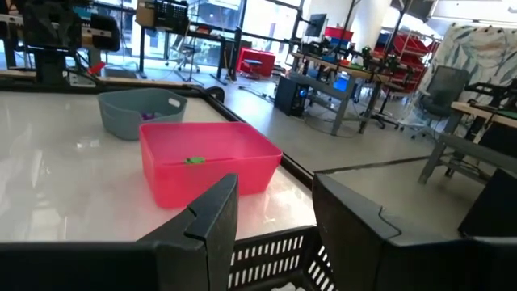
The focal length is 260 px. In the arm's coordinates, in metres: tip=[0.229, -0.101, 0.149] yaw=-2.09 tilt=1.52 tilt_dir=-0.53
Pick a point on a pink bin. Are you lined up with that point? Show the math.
Pink bin: at (237, 152)
Spot straight below the gripper: below the picture
Gap right in the picture ≈ -0.014 m
Gap up in the picture ≈ 0.337 m
Picture right, in the arm's axes = (cos(yaw), sin(yaw)) = (cos(-2.09), sin(-2.09)) = (-0.496, -0.868)
Picture up, in the arm's axes = (-sin(yaw), cos(yaw)) = (0.868, -0.496)
Move = gap right * picture right + gap up * picture up = -0.014 * (-0.496, -0.868) + 0.337 * (0.868, -0.496) = (0.299, -0.155) m
New position = tip + move = (0.229, -0.101) + (0.299, -0.155) = (0.528, -0.256) m
Distance to move = sqrt(0.299^2 + (-0.155)^2) = 0.337 m
Lined up (within 0.02 m)? 0.337 >= 0.02, so no
